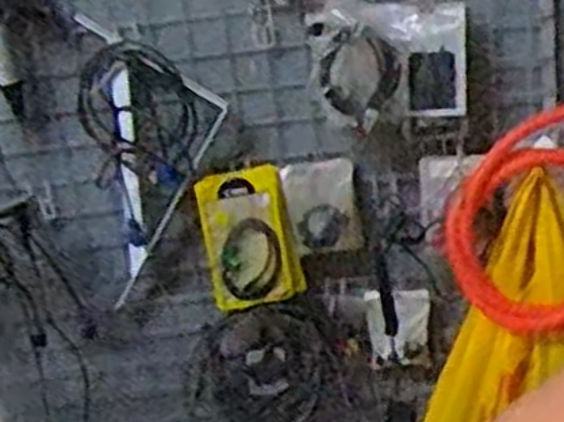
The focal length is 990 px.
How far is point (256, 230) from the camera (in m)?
1.483
